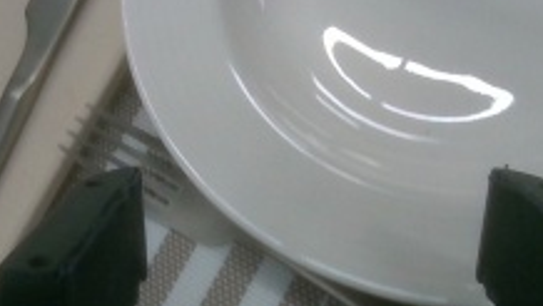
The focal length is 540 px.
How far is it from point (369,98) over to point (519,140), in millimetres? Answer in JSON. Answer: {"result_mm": 44}
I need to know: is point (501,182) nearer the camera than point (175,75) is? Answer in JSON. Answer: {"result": true}
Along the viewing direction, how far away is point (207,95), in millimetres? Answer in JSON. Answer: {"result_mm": 156}
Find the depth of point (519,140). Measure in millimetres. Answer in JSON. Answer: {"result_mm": 155}
